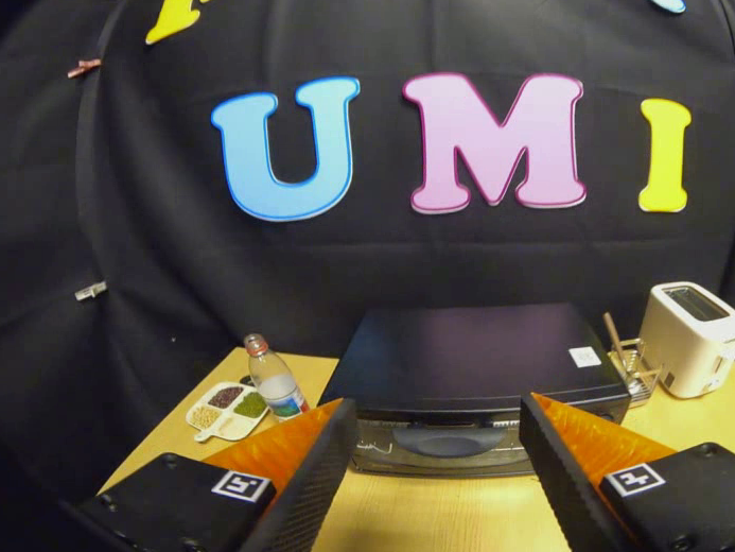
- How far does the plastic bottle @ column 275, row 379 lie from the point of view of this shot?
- 0.449 m.
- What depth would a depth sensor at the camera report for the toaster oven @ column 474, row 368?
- 0.367 m.
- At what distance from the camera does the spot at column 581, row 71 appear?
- 0.482 m.
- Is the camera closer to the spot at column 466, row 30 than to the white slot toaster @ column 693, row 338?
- No.
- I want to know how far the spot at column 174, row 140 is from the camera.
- 0.665 m.
